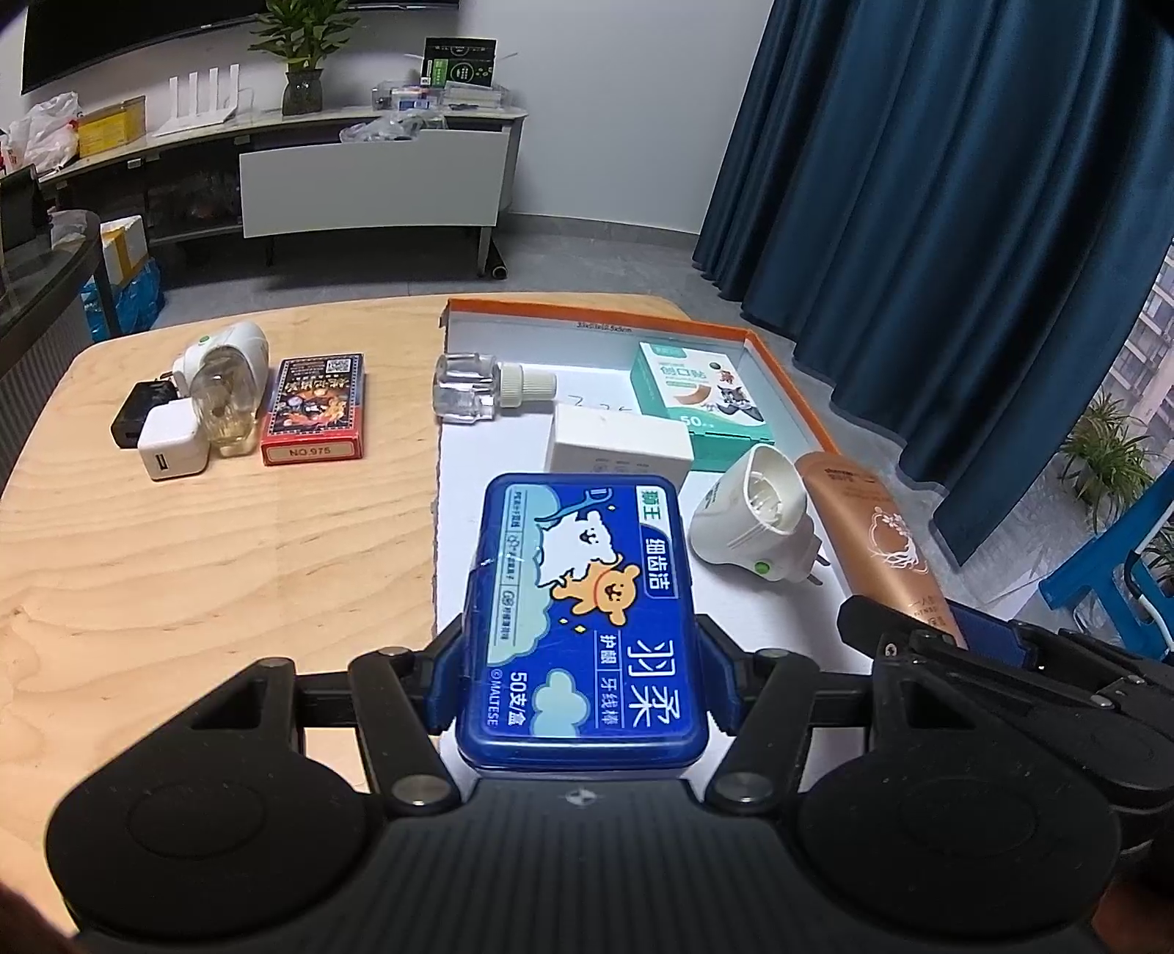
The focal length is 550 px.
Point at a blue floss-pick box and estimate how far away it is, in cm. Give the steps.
Location: (584, 621)
Edge pixels: (461, 623), (694, 623)
Size in the image = 694 − 461 = 233 px
Actual size ≈ 5.8 cm
Distance from the camera = focal length × actual size ÷ size in the image = 550 × 5.8 ÷ 233 = 13.7 cm
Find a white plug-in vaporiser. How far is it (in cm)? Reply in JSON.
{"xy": [749, 518], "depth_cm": 23.6}
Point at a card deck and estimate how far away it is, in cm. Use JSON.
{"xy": [314, 412], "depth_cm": 28.6}
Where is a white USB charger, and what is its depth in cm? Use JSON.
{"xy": [171, 445], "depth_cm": 23.9}
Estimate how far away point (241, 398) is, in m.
0.274
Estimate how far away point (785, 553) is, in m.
0.251
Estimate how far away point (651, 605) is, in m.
0.135
